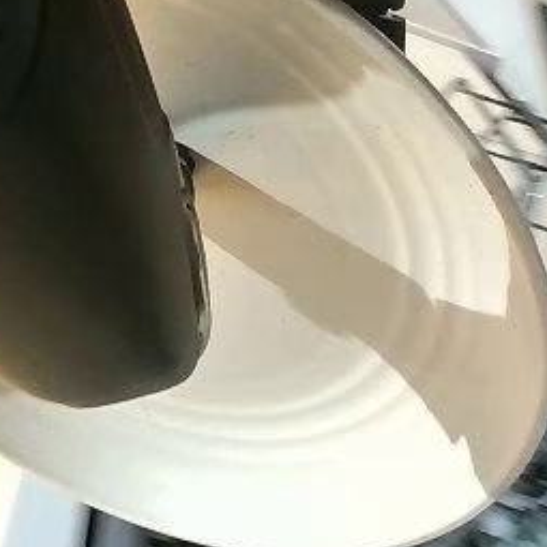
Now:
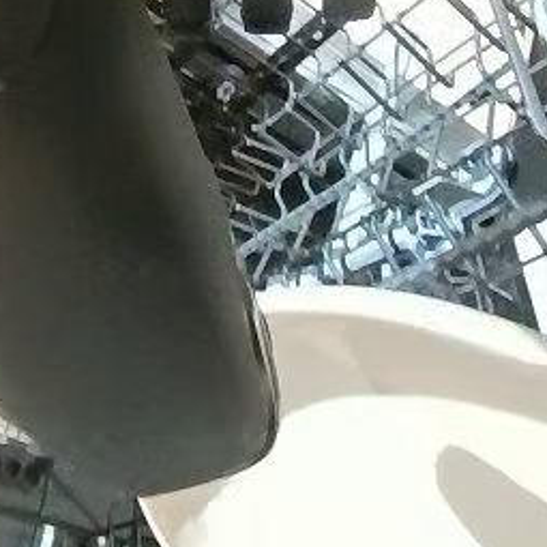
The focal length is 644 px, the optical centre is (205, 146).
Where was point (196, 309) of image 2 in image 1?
on the gripper
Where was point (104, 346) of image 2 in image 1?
on the gripper
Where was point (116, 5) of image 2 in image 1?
on the gripper
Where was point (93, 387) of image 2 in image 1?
on the gripper
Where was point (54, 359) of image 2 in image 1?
on the gripper
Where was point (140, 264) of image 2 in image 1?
on the gripper
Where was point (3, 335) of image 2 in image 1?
on the gripper
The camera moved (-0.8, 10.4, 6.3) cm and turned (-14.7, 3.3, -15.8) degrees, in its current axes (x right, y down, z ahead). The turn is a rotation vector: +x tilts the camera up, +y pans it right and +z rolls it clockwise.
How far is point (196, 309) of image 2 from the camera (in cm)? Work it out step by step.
In image 1: it moves with the camera, so can't triangulate
Estimated depth ≈ 7.8 cm
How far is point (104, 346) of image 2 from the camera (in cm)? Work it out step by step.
In image 1: it moves with the camera, so can't triangulate
Estimated depth ≈ 7.2 cm
